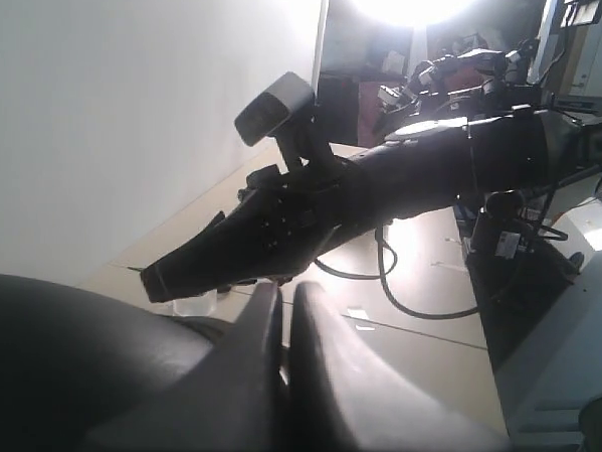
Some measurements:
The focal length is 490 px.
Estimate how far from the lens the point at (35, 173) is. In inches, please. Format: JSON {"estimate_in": 25.7}
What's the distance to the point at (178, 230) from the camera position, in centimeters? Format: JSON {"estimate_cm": 104.8}
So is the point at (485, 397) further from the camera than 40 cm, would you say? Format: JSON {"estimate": true}
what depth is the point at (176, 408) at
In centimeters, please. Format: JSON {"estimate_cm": 6.3}
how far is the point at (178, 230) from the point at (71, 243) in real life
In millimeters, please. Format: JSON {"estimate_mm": 298}
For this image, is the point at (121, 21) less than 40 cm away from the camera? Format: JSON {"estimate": false}
